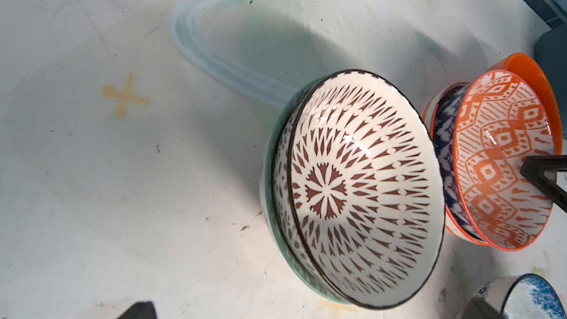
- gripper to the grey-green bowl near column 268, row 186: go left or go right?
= left
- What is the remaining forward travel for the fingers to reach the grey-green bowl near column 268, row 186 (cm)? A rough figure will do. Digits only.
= 6
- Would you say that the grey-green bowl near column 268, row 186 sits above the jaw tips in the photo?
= yes
